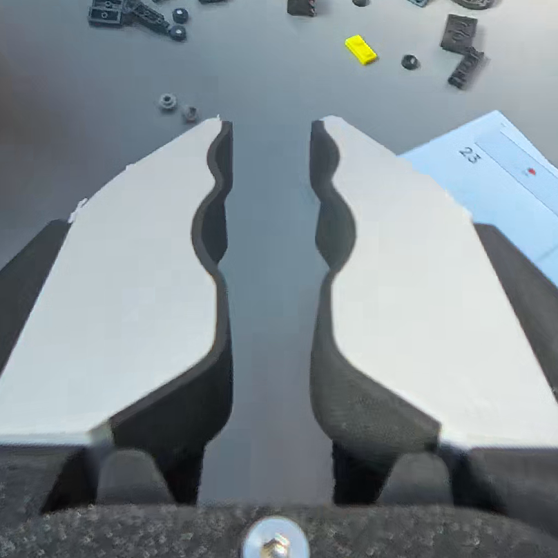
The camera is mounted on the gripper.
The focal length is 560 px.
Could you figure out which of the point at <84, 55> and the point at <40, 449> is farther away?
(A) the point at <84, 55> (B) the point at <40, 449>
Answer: A
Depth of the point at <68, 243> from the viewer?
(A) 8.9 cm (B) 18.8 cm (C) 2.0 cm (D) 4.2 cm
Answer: A
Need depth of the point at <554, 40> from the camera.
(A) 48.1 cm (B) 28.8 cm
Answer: B
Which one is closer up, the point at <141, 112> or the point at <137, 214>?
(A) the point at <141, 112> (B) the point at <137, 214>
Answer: B
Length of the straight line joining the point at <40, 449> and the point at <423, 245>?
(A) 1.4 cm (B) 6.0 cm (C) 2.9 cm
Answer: B
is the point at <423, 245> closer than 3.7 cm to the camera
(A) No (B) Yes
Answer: A
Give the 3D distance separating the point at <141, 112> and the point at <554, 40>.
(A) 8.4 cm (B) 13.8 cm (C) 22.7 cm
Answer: C
